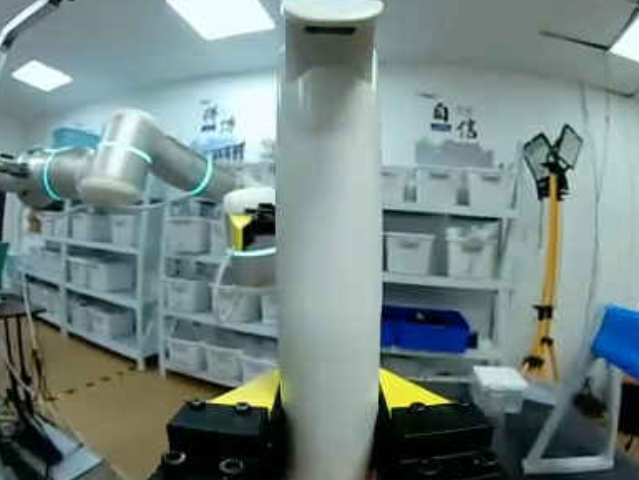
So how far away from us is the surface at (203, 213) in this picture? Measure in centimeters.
I'd estimate 283.6 centimeters.
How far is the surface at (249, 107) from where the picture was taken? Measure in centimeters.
It's about 287.5 centimeters away.
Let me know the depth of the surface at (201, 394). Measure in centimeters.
It's 214.7 centimeters away.
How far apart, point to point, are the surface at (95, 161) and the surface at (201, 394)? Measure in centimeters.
Around 202.6 centimeters, point to point.
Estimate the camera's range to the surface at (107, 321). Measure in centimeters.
It's about 256.3 centimeters away.
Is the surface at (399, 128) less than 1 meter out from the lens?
No
